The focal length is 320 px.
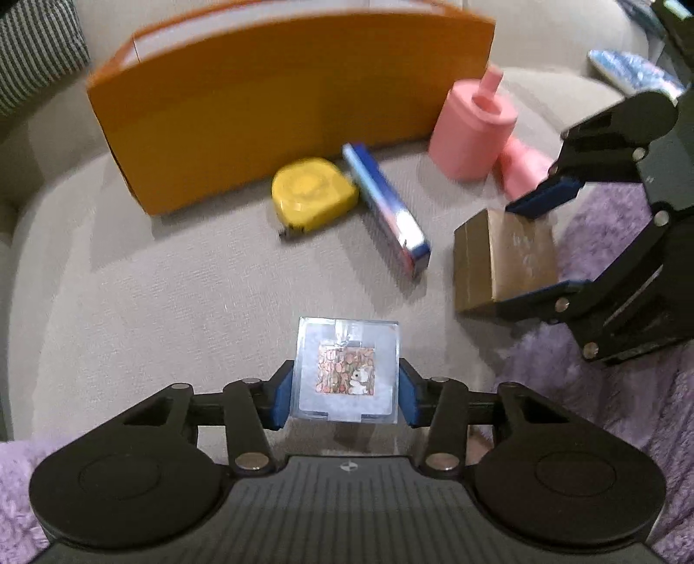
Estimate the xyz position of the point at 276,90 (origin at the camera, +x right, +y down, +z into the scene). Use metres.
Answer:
(-0.045, -0.128, 0.172)

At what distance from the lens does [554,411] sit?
0.244ft

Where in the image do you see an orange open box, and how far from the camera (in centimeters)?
(282, 103), 18.3 centimeters

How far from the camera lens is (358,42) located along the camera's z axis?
6.39 inches

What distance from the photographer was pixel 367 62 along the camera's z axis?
178 mm

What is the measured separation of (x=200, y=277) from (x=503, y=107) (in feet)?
0.87

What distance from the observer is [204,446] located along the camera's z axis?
0.17 m

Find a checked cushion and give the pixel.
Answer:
(34, 57)

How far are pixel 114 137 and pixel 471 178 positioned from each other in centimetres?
27.5

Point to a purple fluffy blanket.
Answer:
[607, 390]

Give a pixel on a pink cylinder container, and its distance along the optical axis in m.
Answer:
[472, 129], 0.210 m

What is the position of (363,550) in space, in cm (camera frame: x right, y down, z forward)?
(0.2, 4.0, 3.9)

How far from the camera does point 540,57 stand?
1.461 feet

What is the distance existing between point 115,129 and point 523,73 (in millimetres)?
603

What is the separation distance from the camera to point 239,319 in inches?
8.22

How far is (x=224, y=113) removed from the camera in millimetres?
170

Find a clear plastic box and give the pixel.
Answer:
(347, 369)

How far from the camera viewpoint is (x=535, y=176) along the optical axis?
8.95 inches

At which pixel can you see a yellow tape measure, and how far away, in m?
(312, 198), 0.224 m

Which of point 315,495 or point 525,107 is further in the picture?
point 525,107

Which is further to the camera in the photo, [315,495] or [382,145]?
[382,145]

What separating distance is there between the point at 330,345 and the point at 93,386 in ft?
0.63

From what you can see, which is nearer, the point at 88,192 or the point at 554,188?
the point at 554,188
